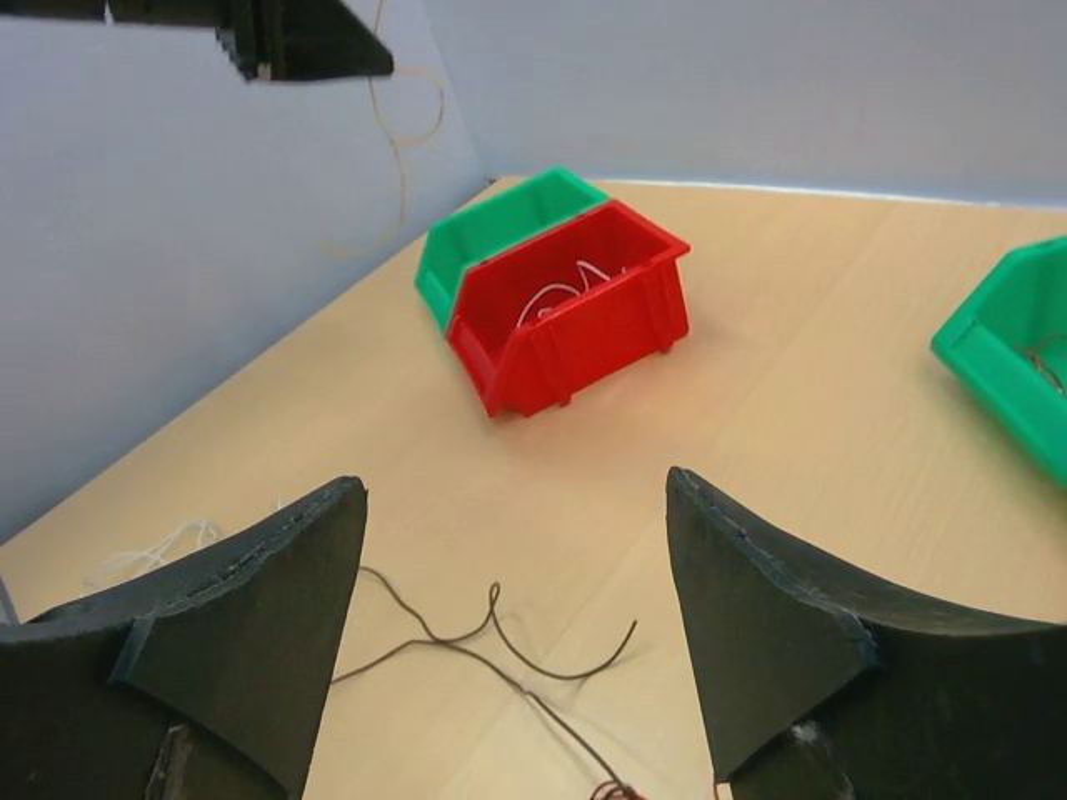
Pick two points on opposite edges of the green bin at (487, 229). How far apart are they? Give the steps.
Physical size ≈ 17.9 cm
Edge pixels: (420, 293), (569, 172)
Size in the image = √((569 − 420)² + (293 − 172)²) = 192 px
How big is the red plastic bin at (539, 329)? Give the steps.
Physical size ≈ 18.8 cm
Edge pixels: (464, 364), (689, 247)
Size in the image = √((689 − 464)² + (364 − 247)²) = 254 px
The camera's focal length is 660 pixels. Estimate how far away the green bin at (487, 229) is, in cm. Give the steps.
Depth = focal length × physical size ÷ size in the image = 660 × 17.9 ÷ 192 = 61.5 cm
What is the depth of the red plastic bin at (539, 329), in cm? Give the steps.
Depth = focal length × physical size ÷ size in the image = 660 × 18.8 ÷ 254 = 48.9 cm
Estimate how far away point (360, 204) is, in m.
0.803
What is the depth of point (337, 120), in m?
0.755
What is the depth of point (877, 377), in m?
0.420
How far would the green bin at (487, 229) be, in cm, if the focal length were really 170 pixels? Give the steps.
Depth = focal length × physical size ÷ size in the image = 170 × 17.9 ÷ 192 = 15.8 cm
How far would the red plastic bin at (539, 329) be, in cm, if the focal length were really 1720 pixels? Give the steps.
Depth = focal length × physical size ÷ size in the image = 1720 × 18.8 ÷ 254 = 127.3 cm
